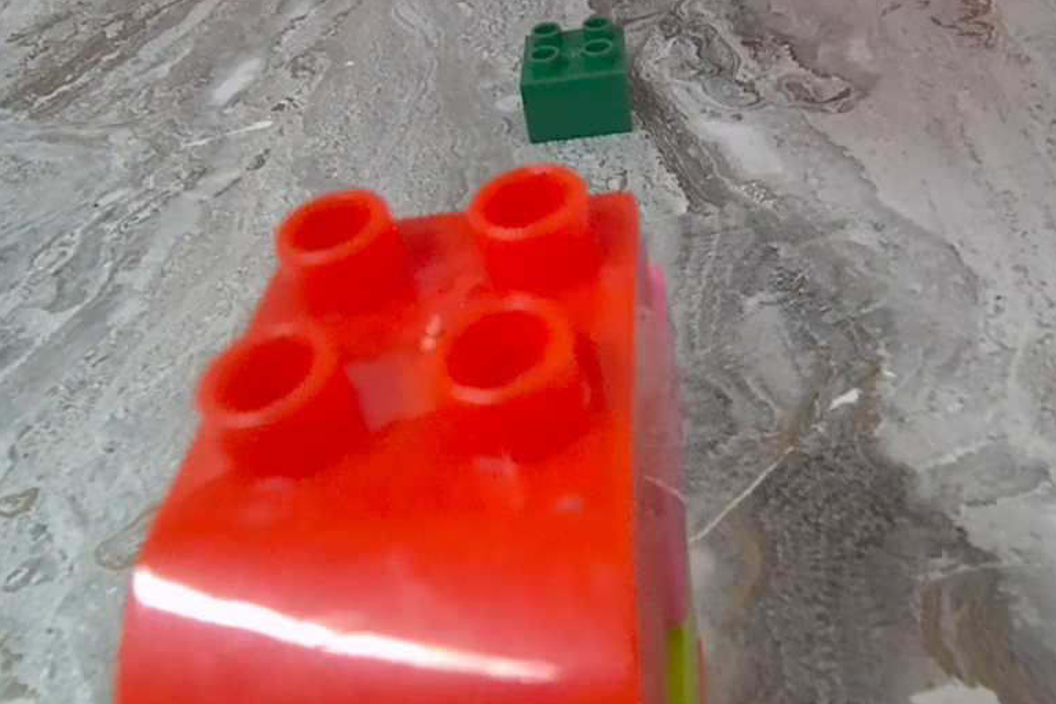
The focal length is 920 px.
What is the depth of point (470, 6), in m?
0.372
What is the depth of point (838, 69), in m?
0.299
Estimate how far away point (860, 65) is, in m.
0.299
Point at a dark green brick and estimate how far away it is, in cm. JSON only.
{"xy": [569, 81], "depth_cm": 27.6}
